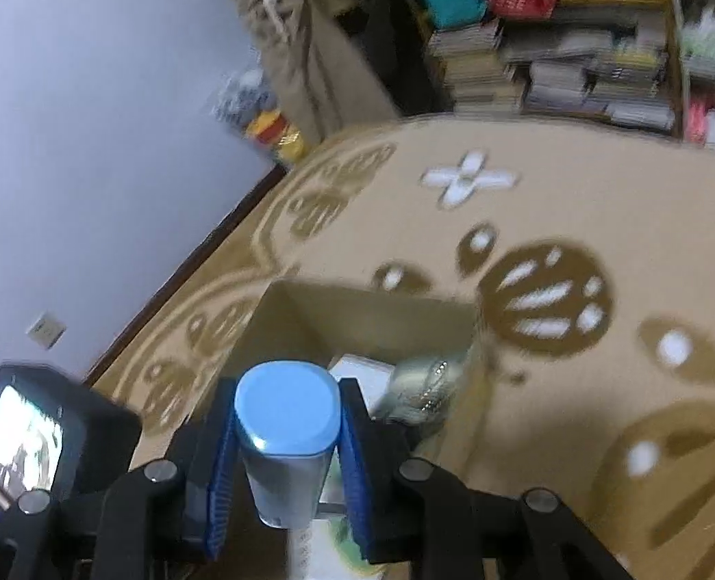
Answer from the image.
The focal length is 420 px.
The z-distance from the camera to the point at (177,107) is 1.135 m.
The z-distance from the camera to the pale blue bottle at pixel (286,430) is 0.097 m.
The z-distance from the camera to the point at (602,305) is 0.298 m.
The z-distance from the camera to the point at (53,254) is 0.986 m.
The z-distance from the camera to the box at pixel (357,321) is 0.293 m.
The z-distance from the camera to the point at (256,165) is 1.397 m.
